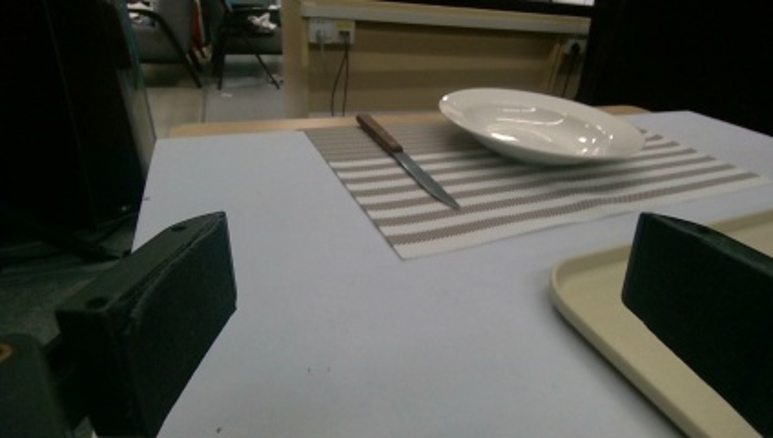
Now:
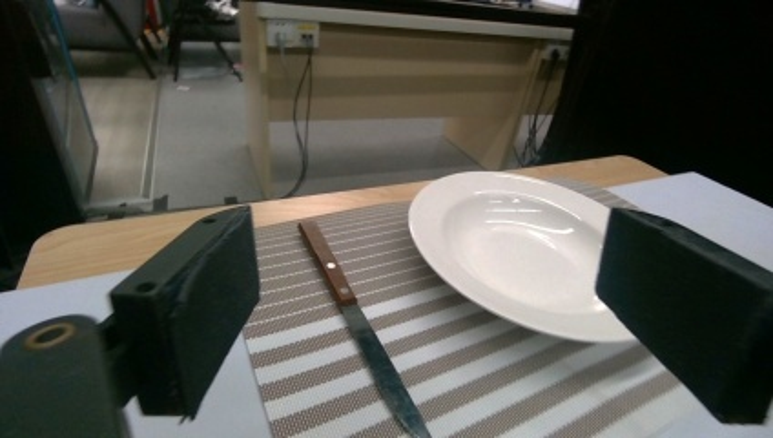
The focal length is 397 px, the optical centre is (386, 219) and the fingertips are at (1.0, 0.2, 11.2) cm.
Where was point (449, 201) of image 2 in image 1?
[470, 104]
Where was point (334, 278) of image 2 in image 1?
[386, 137]
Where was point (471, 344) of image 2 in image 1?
[485, 174]
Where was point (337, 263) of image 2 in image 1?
[386, 133]
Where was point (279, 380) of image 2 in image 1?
[353, 178]
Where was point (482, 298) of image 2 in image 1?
[493, 138]
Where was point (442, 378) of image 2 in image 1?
[464, 185]
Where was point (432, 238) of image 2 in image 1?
[458, 114]
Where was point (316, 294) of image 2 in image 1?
[372, 149]
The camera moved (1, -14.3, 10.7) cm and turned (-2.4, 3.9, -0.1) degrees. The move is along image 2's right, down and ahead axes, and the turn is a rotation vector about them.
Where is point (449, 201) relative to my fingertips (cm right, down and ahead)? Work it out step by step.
Same point in image 1: (470, 104)
Lens distortion: small
Without the rotation = (470, 104) rotated by (2.4, -3.9, 0.1) degrees = (443, 87)
Parallax in y = 87 - 201 = -114 px
Pixels from centre = 87 - 219 = -132 px
Depth = (focal length * move down - pixels from centre * move ahead) / parallax = (397 * (-14.3) - (-132) * 10.7) / (-114) = (-5677.1 - (-1412.4)) / (-114) = -4264.7 / (-114) = 37.4 cm
Right of the camera = (x - centre x) * depth / focal length = (449 - 386) * 37.4 / 397 = 5.9 cm
Down from the camera = (y - centre y) * depth / focal length = (201 - 219) * 37.4 / 397 = -1.7 cm
Offset = (right, down, depth) - fingertips = (5.9, -1.7, 37.4) - (1.0, 0.2, 11.2) = (4.9, -1.9, 26.2) cm
Between the fingers? no
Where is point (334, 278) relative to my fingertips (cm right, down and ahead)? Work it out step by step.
Same point in image 1: (386, 137)
Lens distortion: small
Without the rotation = (386, 137) rotated by (2.4, -3.9, 0.1) degrees = (359, 119)
Parallax in y = 119 - 278 = -159 px
Pixels from centre = 119 - 219 = -100 px
Depth = (focal length * move down - pixels from centre * move ahead) / parallax = (397 * (-14.3) - (-100) * 10.7) / (-159) = (-5677.1 - (-1070)) / (-159) = -4607.1 / (-159) = 29.0 cm
Right of the camera = (x - centre x) * depth / focal length = (334 - 386) * 29.0 / 397 = -3.8 cm
Down from the camera = (y - centre y) * depth / focal length = (278 - 219) * 29.0 / 397 = 4.3 cm
Offset = (right, down, depth) - fingertips = (-3.8, 4.3, 29.0) - (1.0, 0.2, 11.2) = (-4.8, 4.1, 17.8) cm
Between the fingers? no
